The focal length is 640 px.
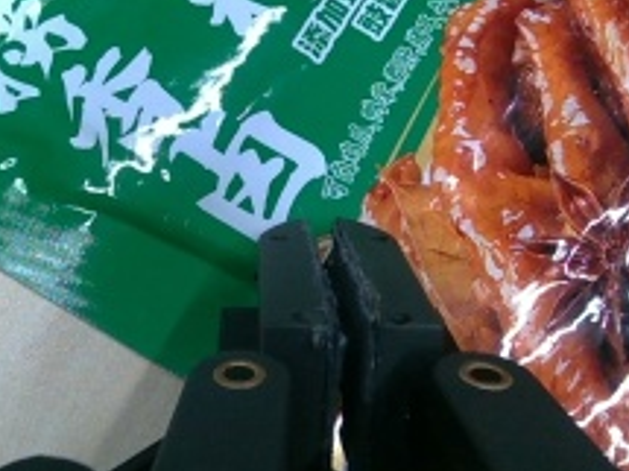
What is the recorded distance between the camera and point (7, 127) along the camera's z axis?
113mm

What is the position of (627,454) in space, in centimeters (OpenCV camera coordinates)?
(4.9, 3.4, 10.3)

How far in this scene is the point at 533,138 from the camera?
0.379 ft

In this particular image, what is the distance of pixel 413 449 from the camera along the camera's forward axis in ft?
0.25

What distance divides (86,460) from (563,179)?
0.10m

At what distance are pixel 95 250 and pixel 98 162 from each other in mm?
16

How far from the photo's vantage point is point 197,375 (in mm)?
68

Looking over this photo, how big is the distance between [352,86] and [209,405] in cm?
7.1

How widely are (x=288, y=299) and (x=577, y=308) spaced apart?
55 mm

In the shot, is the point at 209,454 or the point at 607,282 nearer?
the point at 209,454

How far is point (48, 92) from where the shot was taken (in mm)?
115

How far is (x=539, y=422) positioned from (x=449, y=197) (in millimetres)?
54

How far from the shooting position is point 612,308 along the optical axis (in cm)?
10.8

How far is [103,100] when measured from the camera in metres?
0.12

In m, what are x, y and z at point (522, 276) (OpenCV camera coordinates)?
(0.034, 0.007, 0.108)

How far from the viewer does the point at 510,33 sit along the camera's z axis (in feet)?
0.40

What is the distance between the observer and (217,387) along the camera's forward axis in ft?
0.22

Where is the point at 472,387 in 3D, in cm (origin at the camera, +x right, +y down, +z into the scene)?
(1.7, 1.6, 6.9)

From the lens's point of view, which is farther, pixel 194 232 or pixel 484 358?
pixel 194 232

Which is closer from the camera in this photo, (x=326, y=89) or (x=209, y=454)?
(x=209, y=454)

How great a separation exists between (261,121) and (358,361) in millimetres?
53
